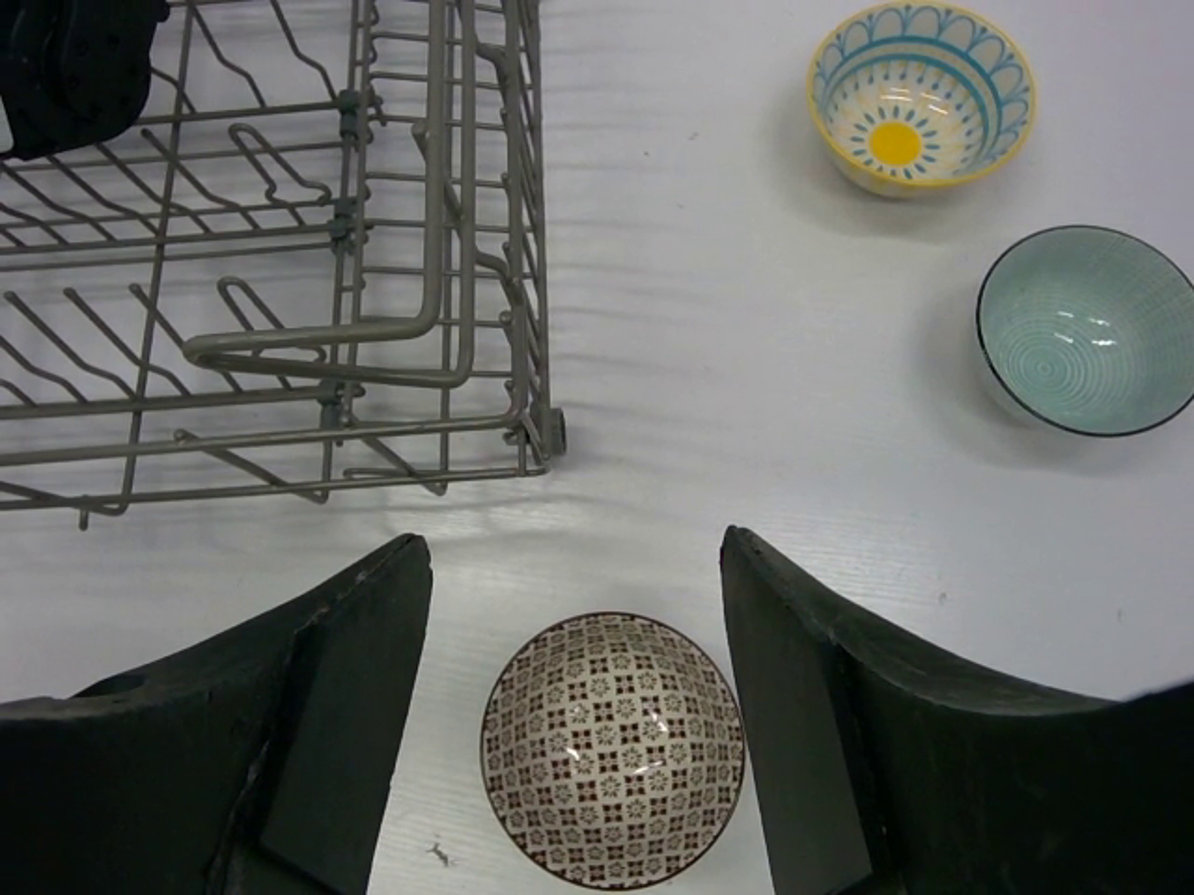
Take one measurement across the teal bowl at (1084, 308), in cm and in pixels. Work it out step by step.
True size ~ 10.5 cm
Opposite edges: (1084, 226), (1084, 433)
Size in pixels = 433 - 226 = 207 px
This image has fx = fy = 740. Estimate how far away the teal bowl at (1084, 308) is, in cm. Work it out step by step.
Distance from the camera = focal length * true size / size in pixels = 740 * 10.5 / 207 = 37.5 cm
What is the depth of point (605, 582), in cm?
40.0
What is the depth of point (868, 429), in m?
0.41
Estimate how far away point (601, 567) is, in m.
0.40
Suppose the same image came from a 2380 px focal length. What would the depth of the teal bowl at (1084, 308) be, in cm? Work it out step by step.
Distance from the camera = focal length * true size / size in pixels = 2380 * 10.5 / 207 = 120.7 cm
